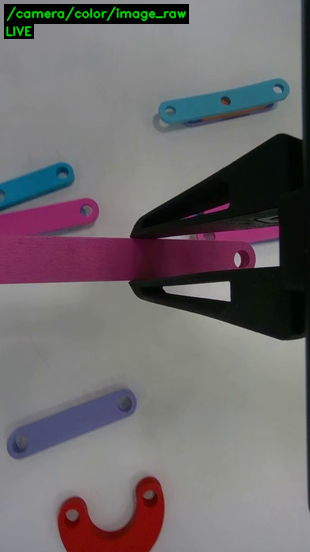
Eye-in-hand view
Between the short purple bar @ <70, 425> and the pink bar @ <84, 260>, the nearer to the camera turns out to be the pink bar.
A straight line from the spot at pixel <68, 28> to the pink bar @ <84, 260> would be 262 mm long.
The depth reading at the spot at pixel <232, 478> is 198 mm.
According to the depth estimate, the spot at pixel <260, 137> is 253 mm from the camera.
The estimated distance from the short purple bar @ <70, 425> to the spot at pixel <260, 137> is 277 mm.
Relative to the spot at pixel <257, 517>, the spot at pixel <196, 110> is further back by 45 mm.
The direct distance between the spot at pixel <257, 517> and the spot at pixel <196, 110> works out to 313 mm.
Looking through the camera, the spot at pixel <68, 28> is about 254 mm away.
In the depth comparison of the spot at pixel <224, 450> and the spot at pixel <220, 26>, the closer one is the spot at pixel <224, 450>.
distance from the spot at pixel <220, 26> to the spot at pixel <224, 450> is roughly 369 mm
